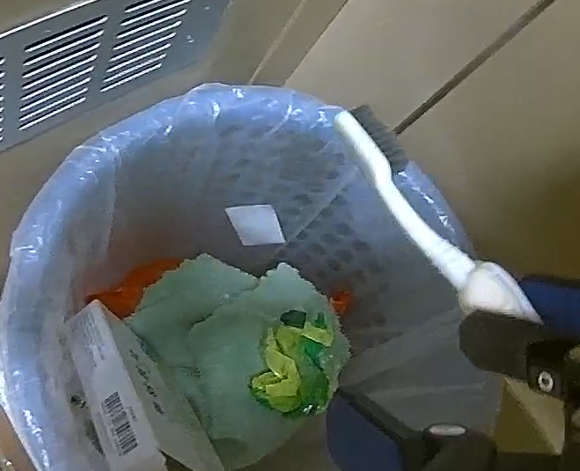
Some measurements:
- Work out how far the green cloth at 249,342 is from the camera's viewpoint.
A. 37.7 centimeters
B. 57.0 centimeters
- A
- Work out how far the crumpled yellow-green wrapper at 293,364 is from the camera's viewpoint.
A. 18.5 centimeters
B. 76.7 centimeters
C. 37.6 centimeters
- C
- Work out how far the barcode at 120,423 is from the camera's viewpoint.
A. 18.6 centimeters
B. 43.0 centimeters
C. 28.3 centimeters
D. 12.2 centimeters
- C
